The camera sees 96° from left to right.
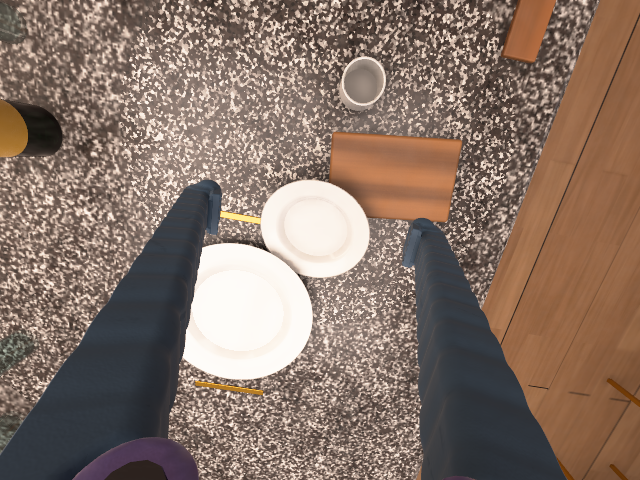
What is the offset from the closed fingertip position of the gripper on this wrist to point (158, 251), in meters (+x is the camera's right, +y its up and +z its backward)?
(-0.066, -0.025, 0.175)

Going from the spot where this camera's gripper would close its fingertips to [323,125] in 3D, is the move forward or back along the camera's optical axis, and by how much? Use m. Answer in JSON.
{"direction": "forward", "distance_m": 0.151}

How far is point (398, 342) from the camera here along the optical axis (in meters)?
0.567

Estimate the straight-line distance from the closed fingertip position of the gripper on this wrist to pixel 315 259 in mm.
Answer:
210

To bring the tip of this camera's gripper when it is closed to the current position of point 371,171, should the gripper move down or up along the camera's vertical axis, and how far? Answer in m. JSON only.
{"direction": "up", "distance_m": 0.087}

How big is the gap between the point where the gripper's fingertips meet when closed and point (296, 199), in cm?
15.6

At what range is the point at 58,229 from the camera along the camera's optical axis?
499mm

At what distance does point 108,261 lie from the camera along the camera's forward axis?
1.692 feet

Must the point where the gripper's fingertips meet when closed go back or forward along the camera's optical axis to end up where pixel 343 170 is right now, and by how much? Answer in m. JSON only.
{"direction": "forward", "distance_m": 0.147}

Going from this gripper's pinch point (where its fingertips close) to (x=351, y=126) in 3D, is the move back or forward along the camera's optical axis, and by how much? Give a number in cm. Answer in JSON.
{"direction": "forward", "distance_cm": 15.2}

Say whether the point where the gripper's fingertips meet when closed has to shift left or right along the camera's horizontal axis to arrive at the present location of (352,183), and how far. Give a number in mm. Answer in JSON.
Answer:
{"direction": "right", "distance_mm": 56}

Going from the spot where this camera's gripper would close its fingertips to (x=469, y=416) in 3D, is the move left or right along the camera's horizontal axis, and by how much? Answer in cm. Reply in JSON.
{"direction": "right", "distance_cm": 4.1}

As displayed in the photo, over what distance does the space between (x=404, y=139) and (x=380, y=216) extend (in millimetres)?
122

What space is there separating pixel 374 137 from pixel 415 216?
0.466 feet

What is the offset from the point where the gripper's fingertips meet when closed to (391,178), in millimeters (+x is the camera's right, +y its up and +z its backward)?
(117, 77, -151)

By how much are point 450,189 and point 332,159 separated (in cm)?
19.4

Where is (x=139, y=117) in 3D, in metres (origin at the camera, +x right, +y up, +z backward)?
(-0.281, 0.190, -0.449)

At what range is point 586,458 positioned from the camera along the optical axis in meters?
1.870

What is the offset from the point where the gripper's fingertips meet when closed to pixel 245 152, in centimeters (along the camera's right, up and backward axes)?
(-11.5, 12.1, -16.2)

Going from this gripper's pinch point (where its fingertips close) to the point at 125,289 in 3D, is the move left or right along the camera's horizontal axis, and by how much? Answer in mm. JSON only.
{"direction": "left", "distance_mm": 58}
